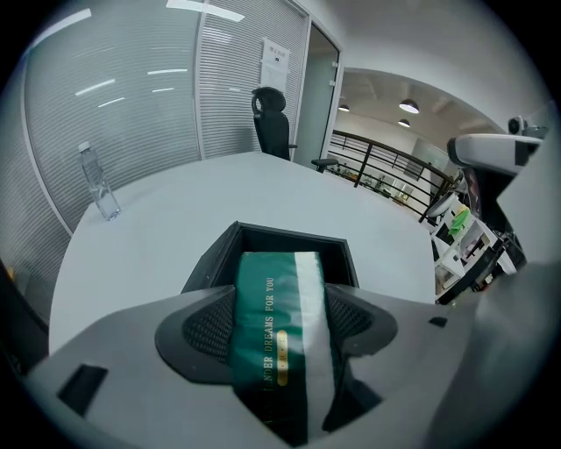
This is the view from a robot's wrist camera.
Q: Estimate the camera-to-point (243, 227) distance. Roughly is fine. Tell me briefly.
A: 14 cm or so.
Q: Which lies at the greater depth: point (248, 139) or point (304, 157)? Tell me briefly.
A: point (304, 157)
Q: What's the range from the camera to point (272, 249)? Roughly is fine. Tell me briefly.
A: I'd estimate 15 cm.
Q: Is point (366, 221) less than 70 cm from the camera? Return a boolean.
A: True
